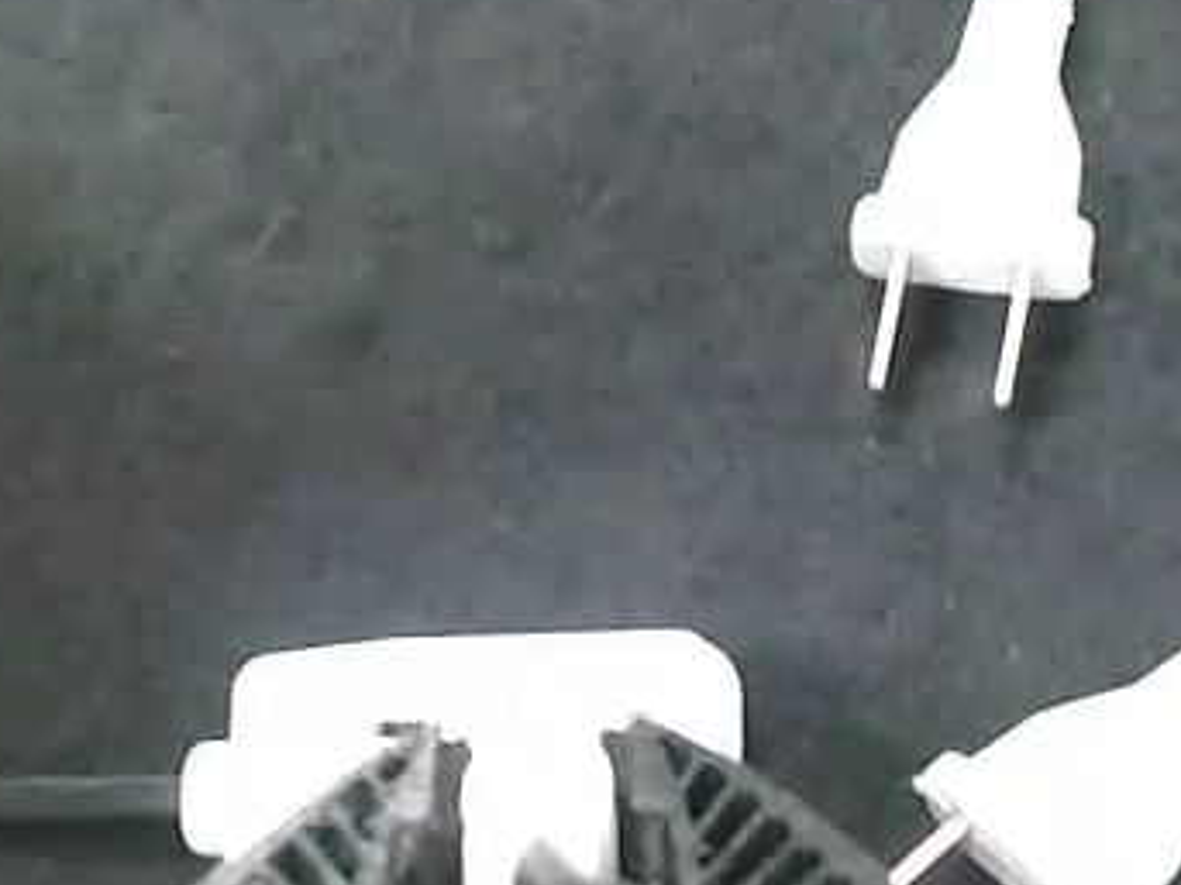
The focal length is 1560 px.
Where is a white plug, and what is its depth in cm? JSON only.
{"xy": [976, 204], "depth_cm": 15.6}
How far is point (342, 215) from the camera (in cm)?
18.1
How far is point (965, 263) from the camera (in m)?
0.16
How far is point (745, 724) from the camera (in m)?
0.16
